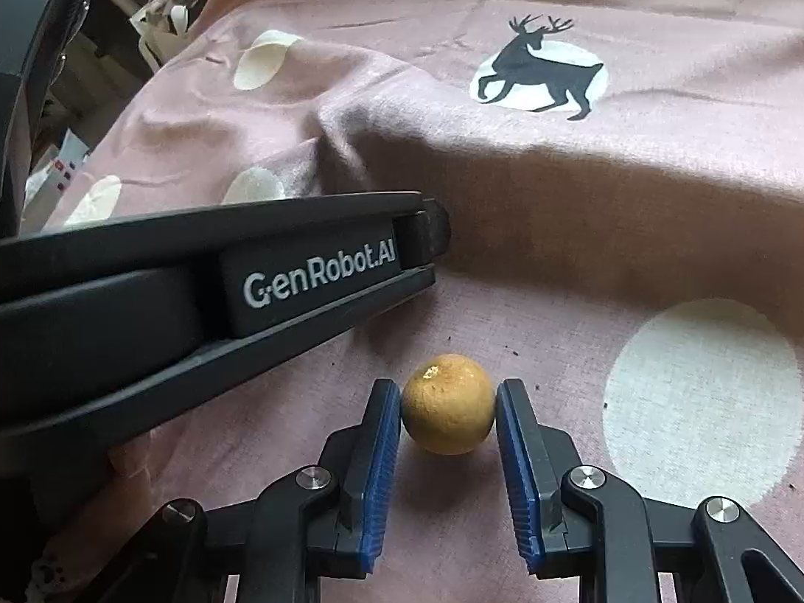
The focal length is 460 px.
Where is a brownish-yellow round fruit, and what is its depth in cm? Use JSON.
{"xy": [448, 400], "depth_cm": 11.2}
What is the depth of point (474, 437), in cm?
11.4
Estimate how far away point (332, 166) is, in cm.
16.9
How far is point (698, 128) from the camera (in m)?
0.159
